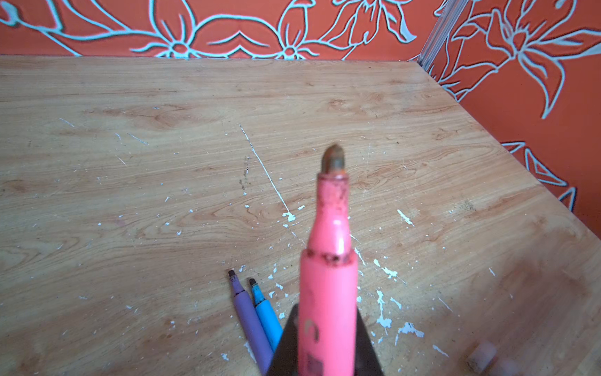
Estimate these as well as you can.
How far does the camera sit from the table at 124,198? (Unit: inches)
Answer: I'd estimate 11.4 inches.
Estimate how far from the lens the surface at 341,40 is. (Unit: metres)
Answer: Roughly 0.583 metres.
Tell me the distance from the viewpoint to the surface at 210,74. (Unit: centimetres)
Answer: It's 45.1 centimetres away.
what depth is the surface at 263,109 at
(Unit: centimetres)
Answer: Close to 42.4 centimetres.
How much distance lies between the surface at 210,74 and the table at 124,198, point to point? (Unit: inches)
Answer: Close to 10.6 inches.
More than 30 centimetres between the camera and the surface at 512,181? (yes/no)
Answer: yes
